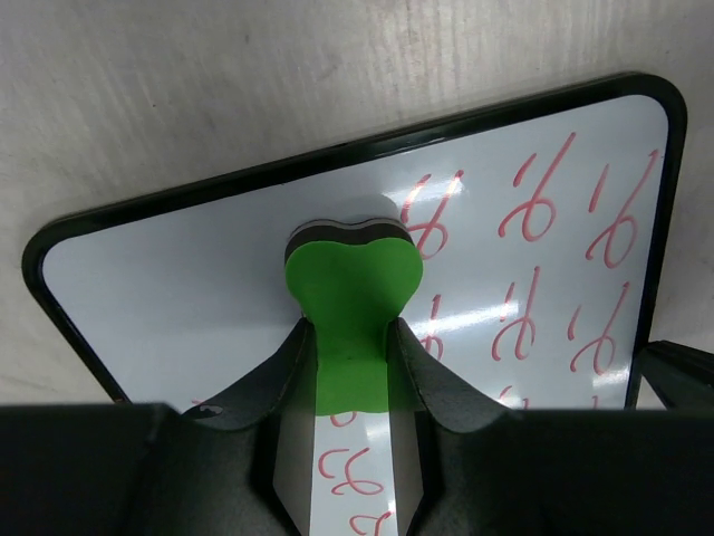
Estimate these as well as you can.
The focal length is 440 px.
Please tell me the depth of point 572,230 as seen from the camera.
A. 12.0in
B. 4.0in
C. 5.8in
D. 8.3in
C. 5.8in

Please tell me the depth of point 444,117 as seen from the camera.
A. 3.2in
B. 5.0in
B. 5.0in

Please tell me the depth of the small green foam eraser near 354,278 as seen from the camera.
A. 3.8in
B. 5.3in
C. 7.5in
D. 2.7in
B. 5.3in

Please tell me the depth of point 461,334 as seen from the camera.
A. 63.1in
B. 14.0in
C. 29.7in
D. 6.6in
D. 6.6in

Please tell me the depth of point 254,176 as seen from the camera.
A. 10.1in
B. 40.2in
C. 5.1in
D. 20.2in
C. 5.1in

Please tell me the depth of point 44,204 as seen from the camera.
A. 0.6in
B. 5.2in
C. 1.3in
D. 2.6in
B. 5.2in

